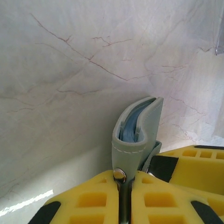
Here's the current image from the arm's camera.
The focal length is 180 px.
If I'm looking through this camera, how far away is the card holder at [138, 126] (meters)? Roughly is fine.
The card holder at [138, 126] sits about 0.09 meters away.
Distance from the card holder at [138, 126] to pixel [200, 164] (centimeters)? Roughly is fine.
They're about 6 centimeters apart.
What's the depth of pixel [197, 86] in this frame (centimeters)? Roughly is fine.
I'd say 18 centimeters.
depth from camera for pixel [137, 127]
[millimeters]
Approximately 94 millimeters.
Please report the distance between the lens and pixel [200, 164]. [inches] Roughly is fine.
Looks like 5 inches.
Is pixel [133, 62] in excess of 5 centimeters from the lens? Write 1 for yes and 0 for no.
1
